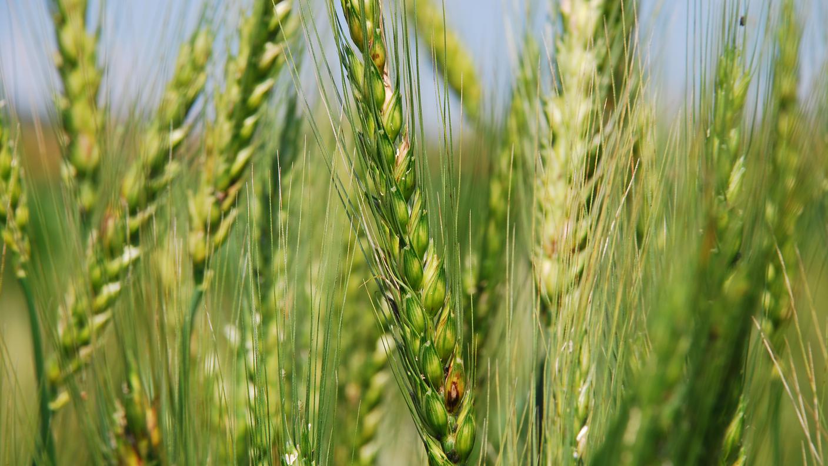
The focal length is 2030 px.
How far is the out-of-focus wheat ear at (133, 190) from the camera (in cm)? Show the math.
Opposite edges: (207, 29), (53, 390)
True size ≈ 9.1 cm
Size in pixels = √((207 - 53)² + (390 - 29)²) = 392 px
Depth = focal length × true size / size in pixels = 2030 × 9.1 / 392 = 47.1 cm
